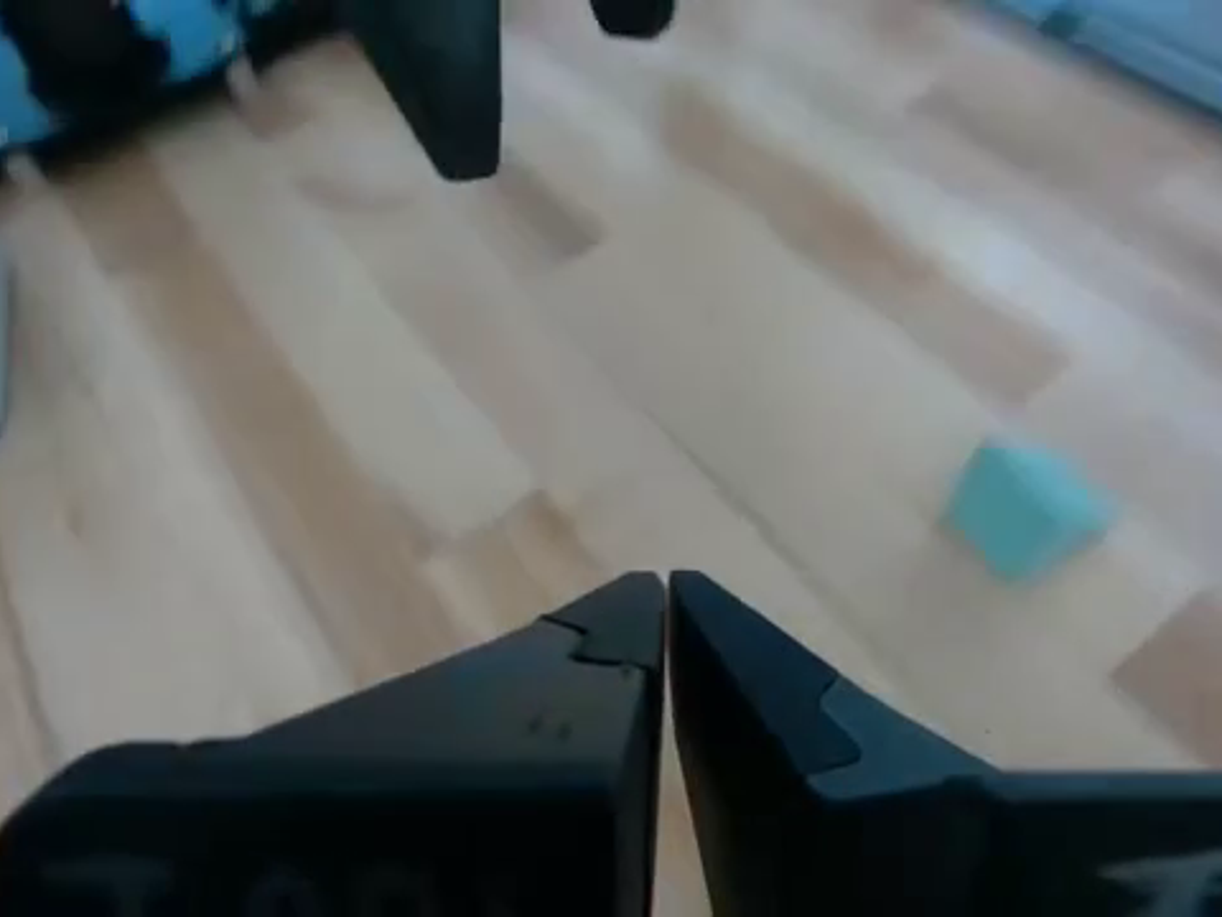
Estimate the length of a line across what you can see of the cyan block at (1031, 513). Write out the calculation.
Real size ≈ 3.7 cm
Edges: (973, 455), (1070, 552)
Apparent size = √((1070 - 973)² + (552 - 455)²) = 137 px
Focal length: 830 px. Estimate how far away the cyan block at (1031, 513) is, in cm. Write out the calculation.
Distance = focal length · real size / apparent size = 830 · 3.7 / 137 = 22.4 cm
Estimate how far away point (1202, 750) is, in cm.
20.7
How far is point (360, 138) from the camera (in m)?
0.376
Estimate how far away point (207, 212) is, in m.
0.355
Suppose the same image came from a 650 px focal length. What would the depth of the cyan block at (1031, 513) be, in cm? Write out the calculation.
Distance = focal length · real size / apparent size = 650 · 3.7 / 137 = 17.6 cm
